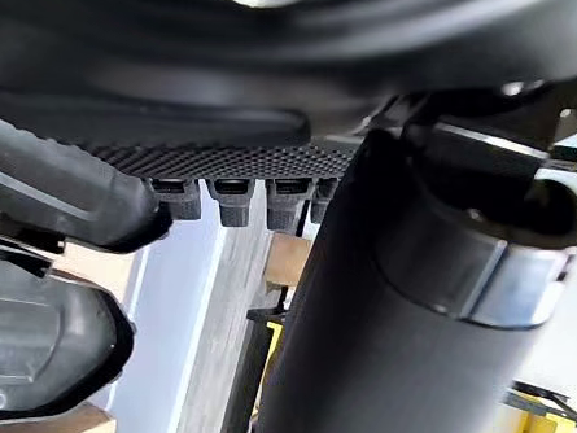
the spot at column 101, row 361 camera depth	36.6 centimeters
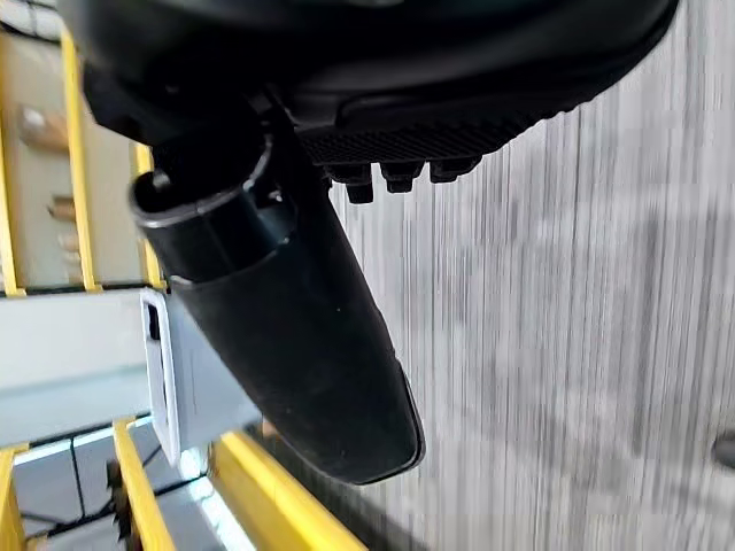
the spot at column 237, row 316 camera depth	6.5 centimeters
